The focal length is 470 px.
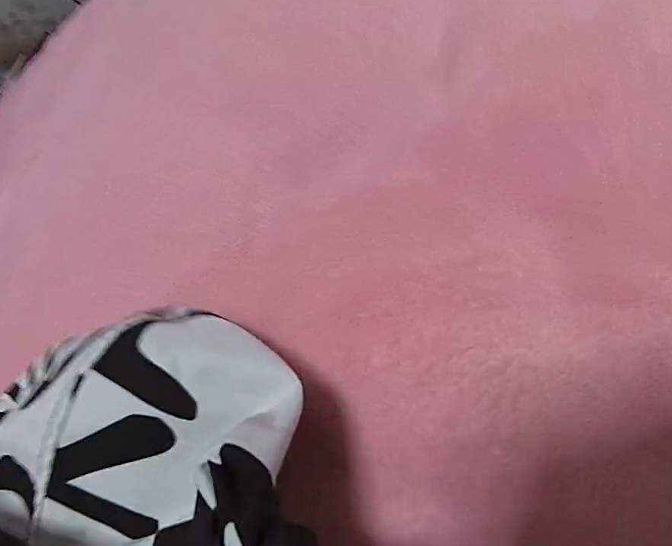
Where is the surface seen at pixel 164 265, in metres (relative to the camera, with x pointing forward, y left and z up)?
(0.209, 0.079, 0.005)

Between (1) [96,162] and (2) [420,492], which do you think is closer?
(2) [420,492]

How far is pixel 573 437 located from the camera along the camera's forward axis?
0.323 feet

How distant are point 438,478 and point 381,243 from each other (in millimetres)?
74

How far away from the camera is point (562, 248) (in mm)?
120

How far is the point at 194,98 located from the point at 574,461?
26.8 centimetres

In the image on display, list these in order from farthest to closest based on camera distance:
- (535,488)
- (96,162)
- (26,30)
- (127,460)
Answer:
(26,30) > (96,162) > (127,460) > (535,488)

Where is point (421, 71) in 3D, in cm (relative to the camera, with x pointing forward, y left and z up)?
(17.6, -3.7, 8.1)

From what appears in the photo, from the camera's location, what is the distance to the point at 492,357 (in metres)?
0.118

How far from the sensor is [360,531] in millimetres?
113

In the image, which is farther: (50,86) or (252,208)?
(50,86)

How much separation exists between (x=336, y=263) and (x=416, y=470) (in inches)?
2.82

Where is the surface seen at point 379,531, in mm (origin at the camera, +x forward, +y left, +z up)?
(111, -14, -67)

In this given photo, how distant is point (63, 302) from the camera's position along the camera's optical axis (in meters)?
0.259

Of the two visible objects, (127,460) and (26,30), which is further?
(26,30)

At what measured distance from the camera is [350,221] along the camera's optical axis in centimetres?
16.1

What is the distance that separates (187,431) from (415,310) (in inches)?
3.00

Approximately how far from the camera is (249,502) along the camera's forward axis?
9.6 centimetres

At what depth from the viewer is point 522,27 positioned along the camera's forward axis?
0.517 ft

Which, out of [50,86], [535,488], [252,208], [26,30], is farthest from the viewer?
[26,30]

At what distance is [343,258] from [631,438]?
0.339 ft

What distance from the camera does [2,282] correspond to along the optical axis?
14.31 inches
